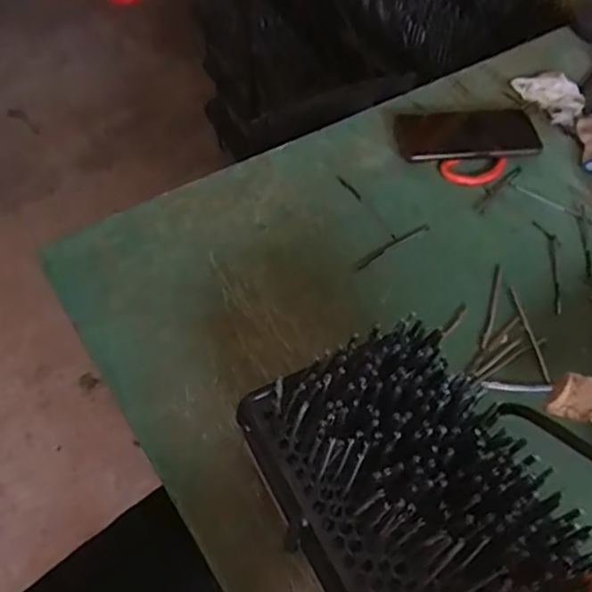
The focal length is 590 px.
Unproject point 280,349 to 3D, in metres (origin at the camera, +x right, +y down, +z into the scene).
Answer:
(-0.014, 0.049, 0.533)

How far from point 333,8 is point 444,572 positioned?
1.18m

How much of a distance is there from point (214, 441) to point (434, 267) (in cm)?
28.0

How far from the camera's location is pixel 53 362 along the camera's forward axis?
1.23 meters

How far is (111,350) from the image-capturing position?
0.54 metres

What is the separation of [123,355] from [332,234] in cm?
24.3

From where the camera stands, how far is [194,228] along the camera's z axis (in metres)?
0.62

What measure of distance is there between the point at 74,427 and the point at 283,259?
711 millimetres

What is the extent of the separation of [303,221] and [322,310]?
120mm

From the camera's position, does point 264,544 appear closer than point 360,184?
Yes

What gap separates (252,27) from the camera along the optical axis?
137.4 centimetres

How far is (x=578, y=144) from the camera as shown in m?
0.72

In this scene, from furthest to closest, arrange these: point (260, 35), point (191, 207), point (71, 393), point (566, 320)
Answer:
point (260, 35)
point (71, 393)
point (191, 207)
point (566, 320)

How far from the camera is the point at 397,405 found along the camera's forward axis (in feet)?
1.21

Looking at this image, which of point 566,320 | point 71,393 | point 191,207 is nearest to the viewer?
point 566,320

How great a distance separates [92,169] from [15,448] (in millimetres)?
746

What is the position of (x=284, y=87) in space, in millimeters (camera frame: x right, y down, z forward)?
(-27, -510, 1448)

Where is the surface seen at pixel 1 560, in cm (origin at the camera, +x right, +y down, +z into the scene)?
(-49.3, 44.2, 98.9)

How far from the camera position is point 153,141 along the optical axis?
163.9 cm

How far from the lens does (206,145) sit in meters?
1.63

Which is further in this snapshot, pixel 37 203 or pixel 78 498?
pixel 37 203

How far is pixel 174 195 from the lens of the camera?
0.63 metres

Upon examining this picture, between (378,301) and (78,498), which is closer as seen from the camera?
(378,301)
